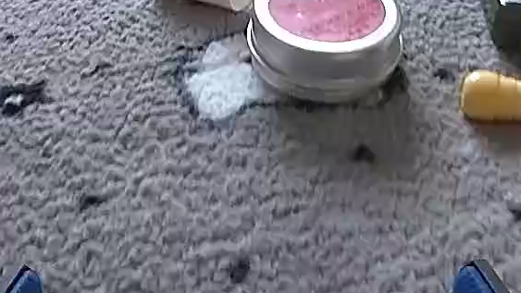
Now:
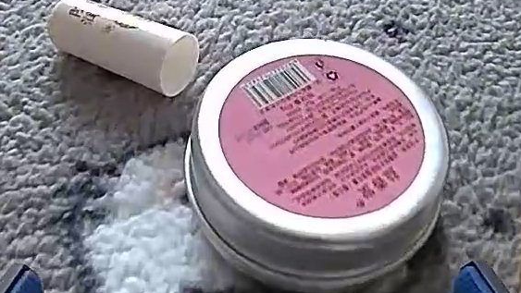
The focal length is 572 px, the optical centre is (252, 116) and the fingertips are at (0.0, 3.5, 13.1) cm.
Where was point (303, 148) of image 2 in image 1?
[316, 14]
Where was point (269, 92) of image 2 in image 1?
out of view
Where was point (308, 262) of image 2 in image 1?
[323, 72]
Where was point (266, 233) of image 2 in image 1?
[297, 52]
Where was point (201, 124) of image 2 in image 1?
[257, 7]
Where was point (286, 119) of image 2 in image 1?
[306, 3]
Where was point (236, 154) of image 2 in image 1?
[279, 17]
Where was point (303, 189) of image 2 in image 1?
[317, 30]
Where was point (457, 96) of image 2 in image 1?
[418, 10]
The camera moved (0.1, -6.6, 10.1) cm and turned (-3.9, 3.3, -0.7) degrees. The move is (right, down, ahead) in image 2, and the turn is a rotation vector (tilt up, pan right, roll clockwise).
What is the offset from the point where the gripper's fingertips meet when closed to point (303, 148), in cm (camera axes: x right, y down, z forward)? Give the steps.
Same point in image 1: (316, 14)
Lens distortion: small
Without the rotation = (316, 14) rotated by (3.9, -3.3, 0.7) degrees = (285, -26)
Parallax in y = -26 - 148 = -174 px
Pixels from centre = -26 - 116 = -142 px
Depth = (focal length * move down - pixels from centre * move ahead) / parallax = (572 * (-6.6) - (-142) * 10.1) / (-174) = (-3775.2 - (-1434.2)) / (-174) = -2341 / (-174) = 13.5 cm
Right of the camera = (x - centre x) * depth / focal length = (303 - 252) * 13.5 / 572 = 1.2 cm
Down from the camera = (y - centre y) * depth / focal length = (148 - 116) * 13.5 / 572 = 0.8 cm
From the fingertips = (right, down, depth) - fingertips = (1.2, 0.8, 13.5) - (0.0, 3.5, 13.1) = (1.2, -2.7, 0.4) cm
Between the fingers? no
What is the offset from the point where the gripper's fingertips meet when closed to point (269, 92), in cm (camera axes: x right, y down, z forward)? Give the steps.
Same point in image 1: out of view, so can't triangulate
Depth ≈ 14.7 cm
Right of the camera = (x - centre x) * depth / focal length = (269 - 252) * 14.7 / 572 = 0.4 cm
Down from the camera = (y - centre y) * depth / focal length = (92 - 116) * 14.7 / 572 = -0.6 cm
From the fingertips = (right, down, depth) - fingertips = (0.4, -0.6, 14.7) - (0.0, 3.5, 13.1) = (0.4, -4.1, 1.6) cm
Between the fingers? no
